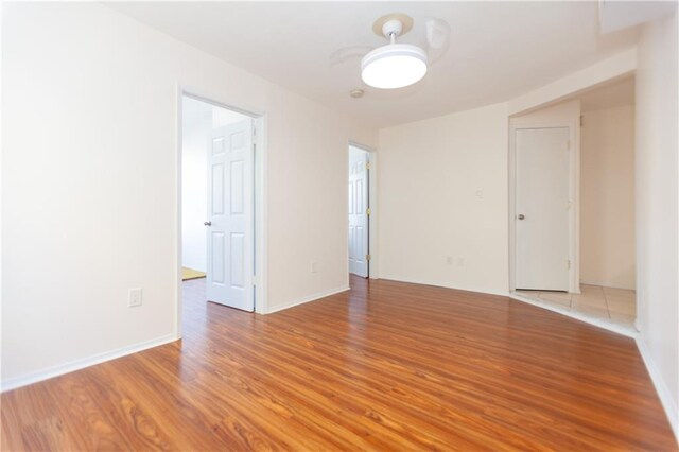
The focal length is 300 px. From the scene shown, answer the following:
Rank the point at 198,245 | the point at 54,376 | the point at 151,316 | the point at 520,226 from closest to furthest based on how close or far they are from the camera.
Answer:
1. the point at 54,376
2. the point at 151,316
3. the point at 520,226
4. the point at 198,245

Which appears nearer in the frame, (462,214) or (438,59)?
(438,59)

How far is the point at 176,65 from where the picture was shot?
2.38m

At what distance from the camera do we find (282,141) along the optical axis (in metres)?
3.27

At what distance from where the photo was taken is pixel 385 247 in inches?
191

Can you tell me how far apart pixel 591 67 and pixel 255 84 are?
10.4ft

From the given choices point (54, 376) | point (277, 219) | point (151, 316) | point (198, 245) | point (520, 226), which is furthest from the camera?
point (198, 245)

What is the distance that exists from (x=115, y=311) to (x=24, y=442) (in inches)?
34.8

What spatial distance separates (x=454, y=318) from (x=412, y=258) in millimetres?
1707

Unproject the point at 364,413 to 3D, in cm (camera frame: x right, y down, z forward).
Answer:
(12, 92, 149)

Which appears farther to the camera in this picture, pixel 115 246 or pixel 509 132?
pixel 509 132

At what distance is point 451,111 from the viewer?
13.3 feet

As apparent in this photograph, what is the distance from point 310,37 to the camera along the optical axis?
2320 millimetres

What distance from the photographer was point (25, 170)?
1718mm

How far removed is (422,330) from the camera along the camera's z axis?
2.60 meters

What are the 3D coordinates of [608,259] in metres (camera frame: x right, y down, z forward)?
(3.63, 0.45, 4.08)

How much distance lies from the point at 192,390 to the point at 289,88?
114 inches

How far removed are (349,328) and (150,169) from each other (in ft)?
6.66

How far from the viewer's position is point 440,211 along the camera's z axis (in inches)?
169

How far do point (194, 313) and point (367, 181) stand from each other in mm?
3107

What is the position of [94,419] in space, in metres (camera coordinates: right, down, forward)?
(-1.16, 0.92, 1.43)

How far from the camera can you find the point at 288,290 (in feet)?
10.9
